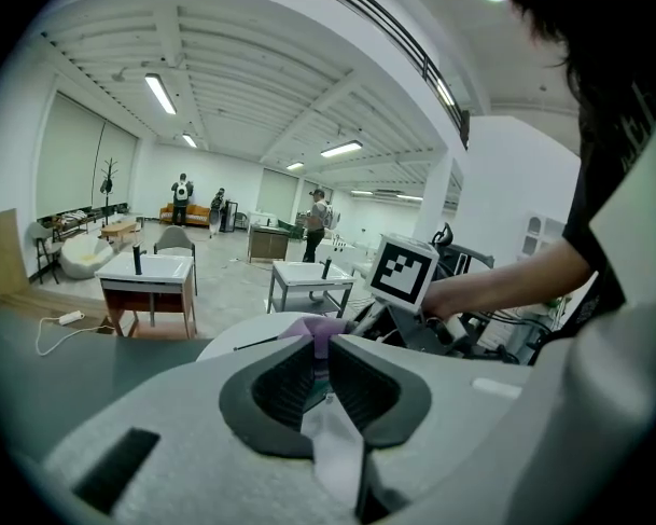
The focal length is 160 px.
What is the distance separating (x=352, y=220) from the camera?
5.016 metres

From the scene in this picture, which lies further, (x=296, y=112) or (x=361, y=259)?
(x=361, y=259)

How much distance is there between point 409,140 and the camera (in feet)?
7.169

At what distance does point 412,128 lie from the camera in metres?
1.848

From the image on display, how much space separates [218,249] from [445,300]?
4066mm

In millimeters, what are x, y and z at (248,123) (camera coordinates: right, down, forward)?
(-1664, -2913, 2539)

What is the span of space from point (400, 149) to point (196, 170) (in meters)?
5.551

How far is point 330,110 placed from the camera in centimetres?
192.3

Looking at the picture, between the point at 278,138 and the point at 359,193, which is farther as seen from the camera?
the point at 359,193

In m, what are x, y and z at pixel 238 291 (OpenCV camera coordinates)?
(-1.257, 0.419, 2.106)

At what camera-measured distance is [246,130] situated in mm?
2894

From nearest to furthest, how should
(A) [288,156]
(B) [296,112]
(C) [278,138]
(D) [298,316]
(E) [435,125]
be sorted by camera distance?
(D) [298,316]
(E) [435,125]
(B) [296,112]
(C) [278,138]
(A) [288,156]

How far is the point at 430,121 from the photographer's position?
1.290 meters

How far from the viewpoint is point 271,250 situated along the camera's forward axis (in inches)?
127.58

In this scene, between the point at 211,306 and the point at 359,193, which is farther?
the point at 359,193

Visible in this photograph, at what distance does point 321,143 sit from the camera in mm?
3186

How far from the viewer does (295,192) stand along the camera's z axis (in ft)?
16.152

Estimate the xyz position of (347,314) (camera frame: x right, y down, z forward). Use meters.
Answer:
(0.238, 0.635, 1.942)

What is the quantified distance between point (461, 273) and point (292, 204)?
4.991m

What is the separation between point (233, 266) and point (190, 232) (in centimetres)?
255.4

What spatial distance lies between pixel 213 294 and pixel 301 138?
3547 millimetres

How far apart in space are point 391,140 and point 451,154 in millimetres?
1117

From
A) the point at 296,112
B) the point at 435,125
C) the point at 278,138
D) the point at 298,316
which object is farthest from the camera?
the point at 278,138
